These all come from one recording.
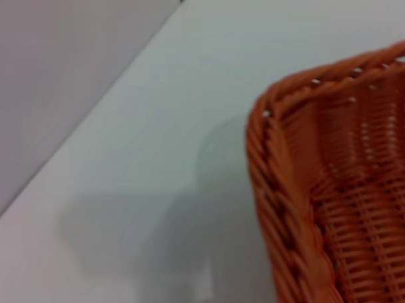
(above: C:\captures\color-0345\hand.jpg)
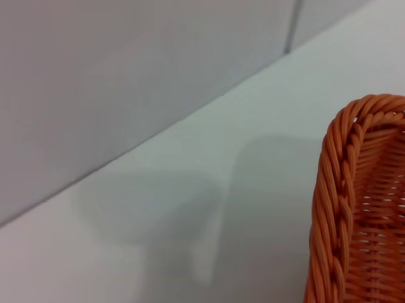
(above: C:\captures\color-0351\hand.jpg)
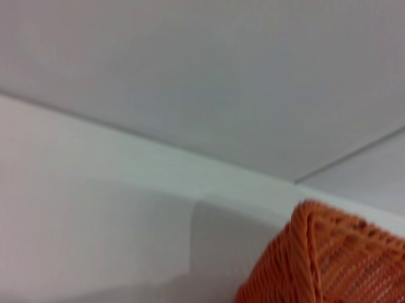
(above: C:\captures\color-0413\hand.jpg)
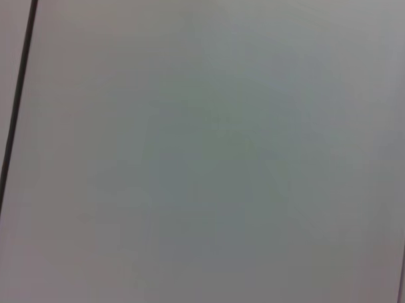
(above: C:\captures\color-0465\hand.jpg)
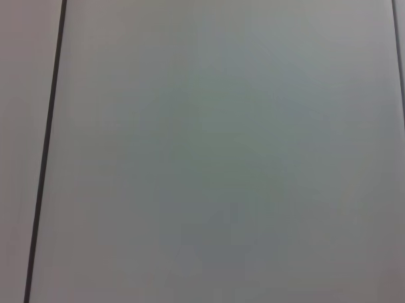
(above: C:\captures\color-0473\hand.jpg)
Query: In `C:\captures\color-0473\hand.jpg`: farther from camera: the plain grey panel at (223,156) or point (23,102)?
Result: the plain grey panel at (223,156)
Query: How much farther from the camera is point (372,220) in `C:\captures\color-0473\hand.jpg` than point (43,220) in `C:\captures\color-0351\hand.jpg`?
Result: 0.099m
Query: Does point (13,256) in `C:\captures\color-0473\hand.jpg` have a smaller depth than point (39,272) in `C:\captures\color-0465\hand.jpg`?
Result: nope
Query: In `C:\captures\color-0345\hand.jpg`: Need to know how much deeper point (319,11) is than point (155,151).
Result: 0.055m
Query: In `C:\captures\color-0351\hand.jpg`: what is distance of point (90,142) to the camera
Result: 0.332m
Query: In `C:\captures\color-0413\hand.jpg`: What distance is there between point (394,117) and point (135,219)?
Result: 0.238m
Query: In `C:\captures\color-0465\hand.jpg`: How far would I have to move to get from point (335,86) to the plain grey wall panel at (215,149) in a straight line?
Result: 0.142m
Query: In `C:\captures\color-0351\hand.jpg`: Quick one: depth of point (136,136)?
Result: 0.368m
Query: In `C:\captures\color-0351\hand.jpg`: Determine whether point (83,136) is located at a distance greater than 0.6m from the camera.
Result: nope
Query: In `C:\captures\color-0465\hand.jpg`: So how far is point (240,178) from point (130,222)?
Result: 0.098m
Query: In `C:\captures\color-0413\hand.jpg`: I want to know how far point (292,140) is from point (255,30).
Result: 0.167m
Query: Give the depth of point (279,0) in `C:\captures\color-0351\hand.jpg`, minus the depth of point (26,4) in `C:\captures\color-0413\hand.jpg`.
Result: 0.116m
